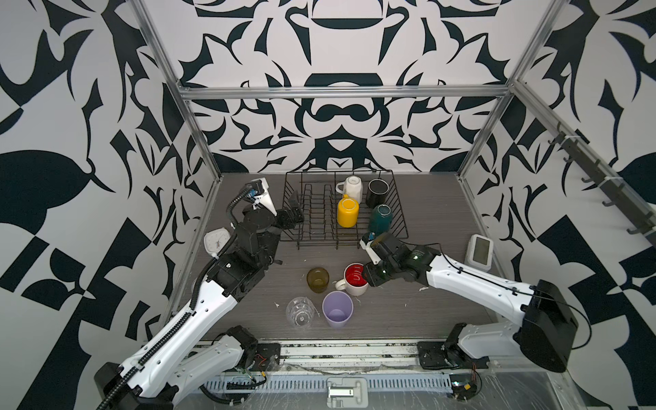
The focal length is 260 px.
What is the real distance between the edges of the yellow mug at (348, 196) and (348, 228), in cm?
12.9
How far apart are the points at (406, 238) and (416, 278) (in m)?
0.32
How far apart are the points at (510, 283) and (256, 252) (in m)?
0.48
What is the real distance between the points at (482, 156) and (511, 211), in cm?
30.0
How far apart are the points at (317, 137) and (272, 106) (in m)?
0.23
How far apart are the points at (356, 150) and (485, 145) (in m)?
0.55
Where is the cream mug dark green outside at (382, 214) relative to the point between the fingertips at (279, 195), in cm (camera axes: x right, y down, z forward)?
32.1, 6.4, 22.7
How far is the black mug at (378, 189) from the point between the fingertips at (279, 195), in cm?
46.0
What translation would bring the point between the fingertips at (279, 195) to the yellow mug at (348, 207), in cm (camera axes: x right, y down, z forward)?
20.3, 4.0, 26.4
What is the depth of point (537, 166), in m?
0.83
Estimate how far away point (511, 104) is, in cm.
96.0
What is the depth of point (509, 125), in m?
1.00
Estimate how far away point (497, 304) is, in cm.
46.7
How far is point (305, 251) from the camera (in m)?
0.97
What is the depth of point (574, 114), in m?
0.71
